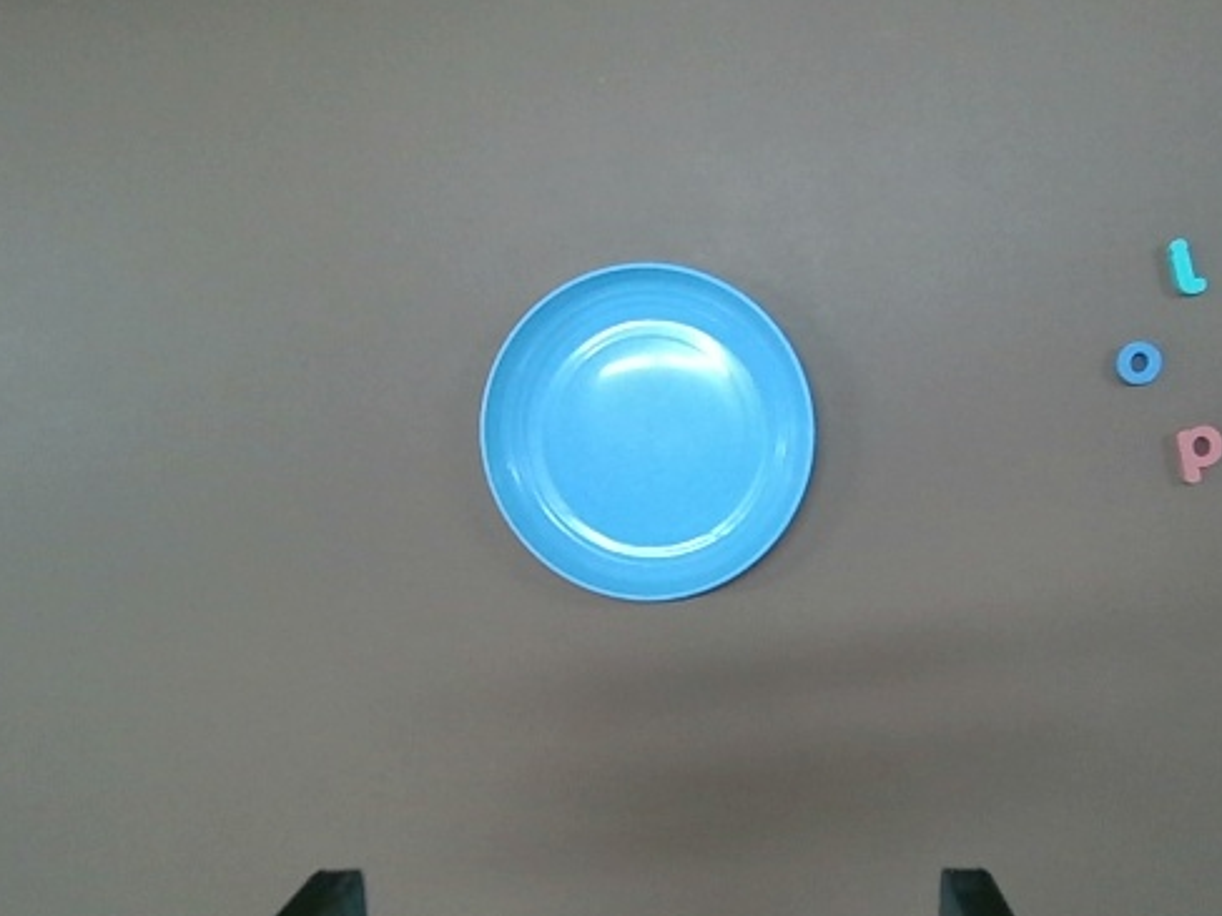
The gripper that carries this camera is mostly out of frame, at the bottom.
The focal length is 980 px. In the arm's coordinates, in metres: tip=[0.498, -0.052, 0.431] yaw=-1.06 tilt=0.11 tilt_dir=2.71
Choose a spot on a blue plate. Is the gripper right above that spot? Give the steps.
Blue plate: pixel (646, 405)
Where the gripper would land: (762, 521)
Gap right in the image ≈ -0.069 m
Gap up in the image ≈ 0.070 m
Image right, in the arm's axes = (cos(yaw), sin(yaw)) = (cos(-1.06), sin(-1.06)) = (0.489, -0.872)
Image up, in the arm's axes = (-sin(yaw), cos(yaw)) = (0.872, 0.489)
Move = gap right × image right + gap up × image up = -0.069 × (0.489, -0.872) + 0.070 × (0.872, 0.489) = (0.027, 0.094) m
Goal = tip + move = (0.498, -0.052) + (0.027, 0.094) = (0.525, 0.042) m
Length of the move = √(0.027² + 0.094²) = 0.098 m
Lined up (within 0.02 m)? 0.098 ≥ 0.02, so no
